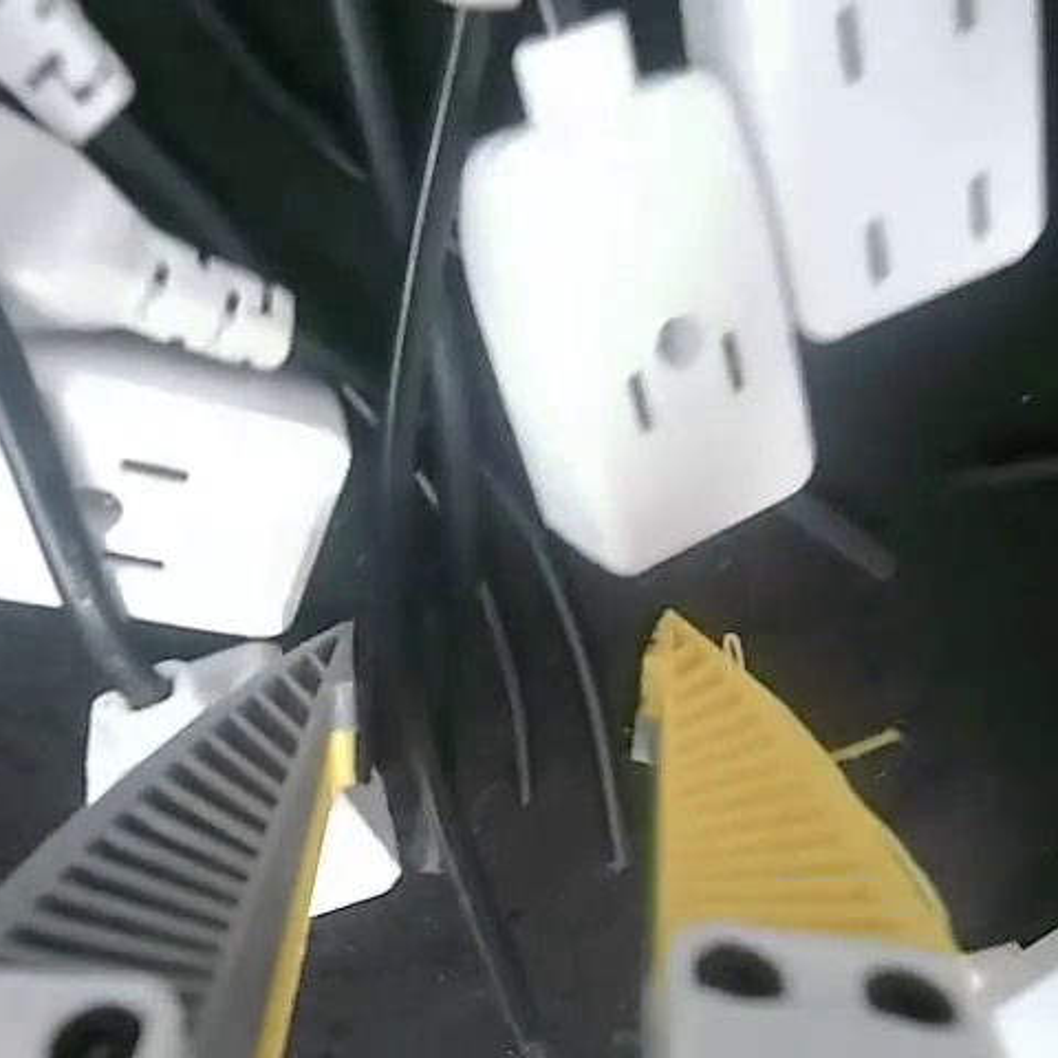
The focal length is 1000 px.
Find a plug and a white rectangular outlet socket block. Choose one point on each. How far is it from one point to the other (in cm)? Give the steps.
Plug: at (613, 219), depth ≈ 9.9 cm
White rectangular outlet socket block: at (893, 111), depth ≈ 9.8 cm
Offset in the image plane ≈ 2.9 cm
Depth offset = 9.9 − 9.8 = 0.1 cm
Distance = √(offset in the image plane² + depth offset²) = √(2.9² + 0.1²) = 2.9 cm
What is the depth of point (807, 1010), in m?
0.07
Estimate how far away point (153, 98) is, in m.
0.11
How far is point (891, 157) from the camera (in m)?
0.10
